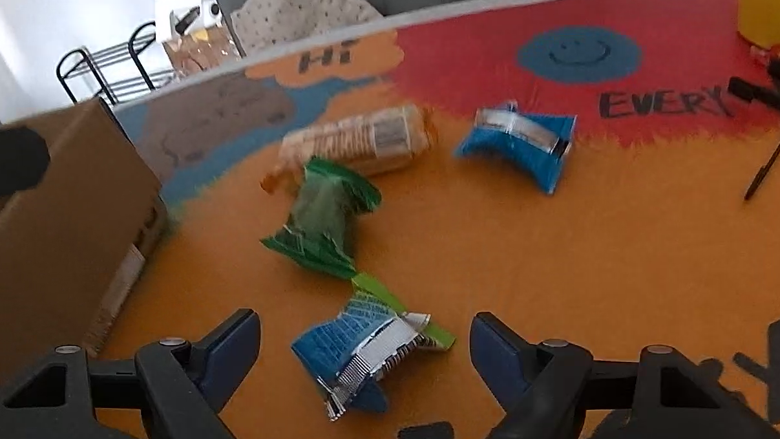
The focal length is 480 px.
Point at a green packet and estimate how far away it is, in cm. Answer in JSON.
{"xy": [316, 235], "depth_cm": 22.5}
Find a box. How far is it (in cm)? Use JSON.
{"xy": [54, 262], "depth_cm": 20.8}
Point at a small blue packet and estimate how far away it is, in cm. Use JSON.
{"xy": [535, 142], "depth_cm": 23.2}
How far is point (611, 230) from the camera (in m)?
0.206
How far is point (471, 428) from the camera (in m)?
0.163
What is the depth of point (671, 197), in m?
0.207
